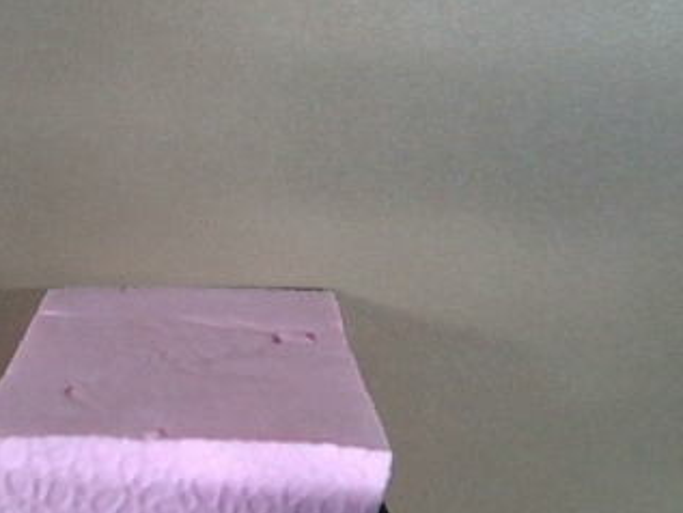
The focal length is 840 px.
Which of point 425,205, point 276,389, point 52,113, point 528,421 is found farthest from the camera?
point 528,421

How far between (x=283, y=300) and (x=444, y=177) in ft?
0.138

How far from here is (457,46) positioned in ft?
0.546

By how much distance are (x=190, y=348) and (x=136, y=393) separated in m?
0.019

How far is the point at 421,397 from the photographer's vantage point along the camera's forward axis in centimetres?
19.6

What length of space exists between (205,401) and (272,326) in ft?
0.114

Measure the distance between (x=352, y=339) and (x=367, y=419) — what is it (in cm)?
5.7

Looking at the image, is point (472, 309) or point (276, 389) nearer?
point (276, 389)

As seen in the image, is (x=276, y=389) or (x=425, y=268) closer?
(x=276, y=389)

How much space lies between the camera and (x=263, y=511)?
0.123 meters

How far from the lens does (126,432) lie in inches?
4.62

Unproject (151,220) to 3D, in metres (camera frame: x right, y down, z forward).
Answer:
(-0.039, -0.007, 0.169)

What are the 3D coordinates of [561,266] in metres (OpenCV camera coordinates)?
(0.047, 0.002, 0.189)

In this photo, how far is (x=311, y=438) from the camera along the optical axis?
0.123 metres

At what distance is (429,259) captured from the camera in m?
0.183

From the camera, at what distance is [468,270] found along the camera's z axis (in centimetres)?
18.5

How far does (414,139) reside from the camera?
0.172m

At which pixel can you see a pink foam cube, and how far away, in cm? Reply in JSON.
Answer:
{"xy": [179, 460], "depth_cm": 11.8}
